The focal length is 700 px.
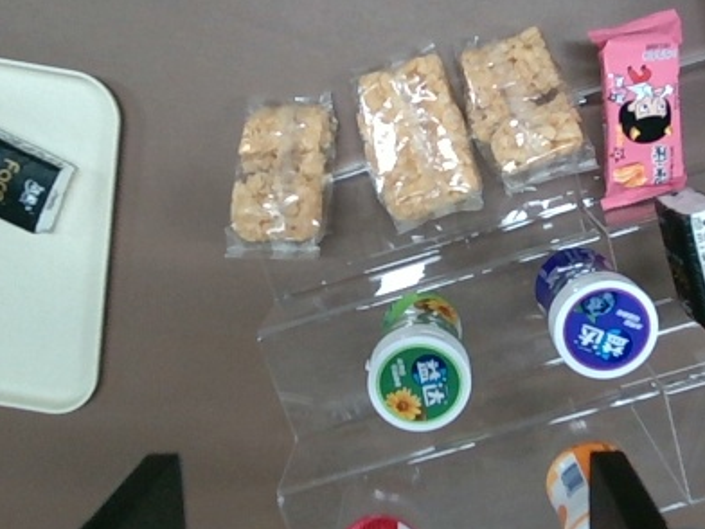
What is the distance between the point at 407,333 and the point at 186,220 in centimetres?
24.1

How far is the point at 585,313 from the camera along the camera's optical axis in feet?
1.140

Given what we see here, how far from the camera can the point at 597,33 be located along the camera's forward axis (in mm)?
424

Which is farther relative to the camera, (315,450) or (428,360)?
(315,450)

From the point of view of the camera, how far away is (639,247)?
474mm

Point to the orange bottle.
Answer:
[576,508]

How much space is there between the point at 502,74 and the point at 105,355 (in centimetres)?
37.3

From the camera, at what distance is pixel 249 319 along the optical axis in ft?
1.812

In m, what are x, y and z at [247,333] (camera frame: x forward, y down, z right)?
(0.555, 0.053, -0.080)

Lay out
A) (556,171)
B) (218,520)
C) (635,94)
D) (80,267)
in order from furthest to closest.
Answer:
(218,520), (80,267), (556,171), (635,94)

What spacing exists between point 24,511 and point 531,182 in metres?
0.490

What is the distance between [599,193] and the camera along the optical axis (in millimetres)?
489

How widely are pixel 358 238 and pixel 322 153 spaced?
7.6 cm

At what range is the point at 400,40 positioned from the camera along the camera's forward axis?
488 mm

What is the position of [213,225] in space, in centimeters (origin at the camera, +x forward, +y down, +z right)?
(53.8, -3.0, -10.3)

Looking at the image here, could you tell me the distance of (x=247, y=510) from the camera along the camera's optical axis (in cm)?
59.0

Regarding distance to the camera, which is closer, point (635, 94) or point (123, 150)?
point (635, 94)

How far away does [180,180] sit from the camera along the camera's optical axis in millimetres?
533
